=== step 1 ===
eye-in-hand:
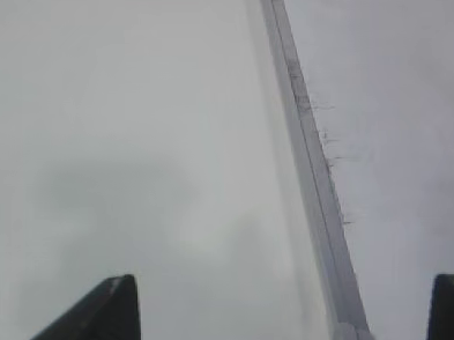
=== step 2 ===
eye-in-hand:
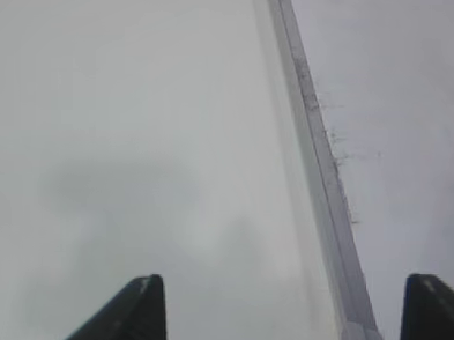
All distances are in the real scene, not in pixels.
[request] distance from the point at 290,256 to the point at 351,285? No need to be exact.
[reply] It's about 4 centimeters.
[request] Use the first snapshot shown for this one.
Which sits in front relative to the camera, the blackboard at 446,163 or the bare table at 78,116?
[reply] The blackboard is closer.
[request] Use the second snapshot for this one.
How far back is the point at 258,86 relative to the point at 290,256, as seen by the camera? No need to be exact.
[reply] Looks like 10 centimeters.
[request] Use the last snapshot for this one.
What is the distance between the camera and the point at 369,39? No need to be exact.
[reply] That's 46 centimeters.
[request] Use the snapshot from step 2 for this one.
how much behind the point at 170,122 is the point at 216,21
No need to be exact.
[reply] Depth difference is 7 centimeters.
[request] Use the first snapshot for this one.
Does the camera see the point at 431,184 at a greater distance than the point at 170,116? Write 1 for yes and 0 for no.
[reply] 0
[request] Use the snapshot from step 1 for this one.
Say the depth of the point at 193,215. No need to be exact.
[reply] Looks like 38 centimeters.
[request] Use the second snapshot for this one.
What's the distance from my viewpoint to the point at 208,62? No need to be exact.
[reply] Roughly 47 centimeters.
